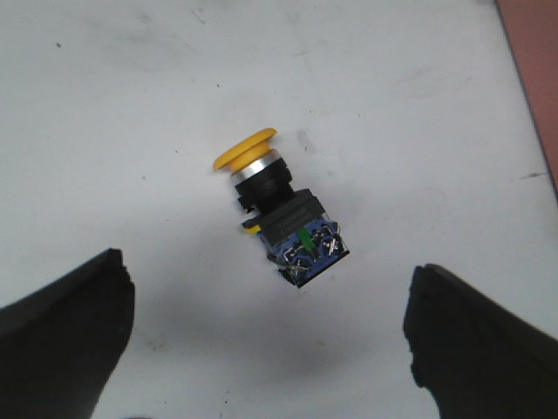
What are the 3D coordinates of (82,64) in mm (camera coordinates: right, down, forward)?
(-106, -67, 231)

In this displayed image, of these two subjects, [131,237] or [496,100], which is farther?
[496,100]

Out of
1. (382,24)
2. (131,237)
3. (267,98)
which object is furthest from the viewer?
(382,24)

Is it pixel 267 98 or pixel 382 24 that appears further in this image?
pixel 382 24

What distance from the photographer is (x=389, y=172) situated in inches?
9.86

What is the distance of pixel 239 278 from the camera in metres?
0.227

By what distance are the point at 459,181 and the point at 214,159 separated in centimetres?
14.6

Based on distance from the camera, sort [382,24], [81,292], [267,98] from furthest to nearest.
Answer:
[382,24], [267,98], [81,292]

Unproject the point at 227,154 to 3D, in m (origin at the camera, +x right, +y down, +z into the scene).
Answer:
(-0.026, -0.017, 0.208)

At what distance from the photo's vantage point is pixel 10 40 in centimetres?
22.7

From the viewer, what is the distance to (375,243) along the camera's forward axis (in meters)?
0.243

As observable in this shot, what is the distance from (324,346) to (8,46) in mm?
230

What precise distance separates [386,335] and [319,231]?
2.97 inches

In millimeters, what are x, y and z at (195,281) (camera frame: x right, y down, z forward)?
(-44, 47, 223)

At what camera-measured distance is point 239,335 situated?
0.222m

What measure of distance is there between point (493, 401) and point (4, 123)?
0.239 m

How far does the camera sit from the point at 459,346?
0.084 m

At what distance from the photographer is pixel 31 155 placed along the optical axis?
219 millimetres

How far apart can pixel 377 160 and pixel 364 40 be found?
75mm

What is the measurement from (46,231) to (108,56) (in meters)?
0.098

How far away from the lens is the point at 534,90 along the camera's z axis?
26.5 cm

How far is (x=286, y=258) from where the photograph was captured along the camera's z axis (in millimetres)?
204
